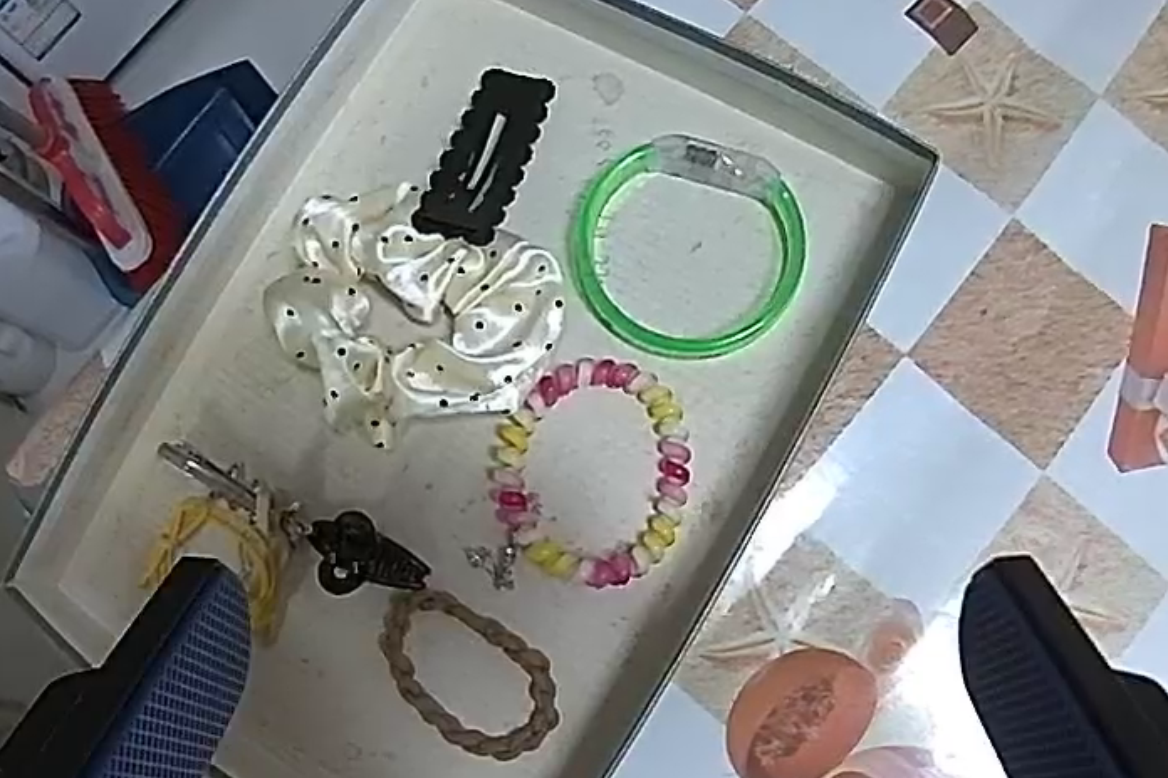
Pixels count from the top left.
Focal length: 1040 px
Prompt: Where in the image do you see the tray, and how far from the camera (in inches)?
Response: <222, 426>, 13.9 in

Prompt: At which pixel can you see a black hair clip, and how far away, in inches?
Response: <477, 156>, 13.9 in

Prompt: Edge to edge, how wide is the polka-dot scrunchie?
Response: 3.5 in

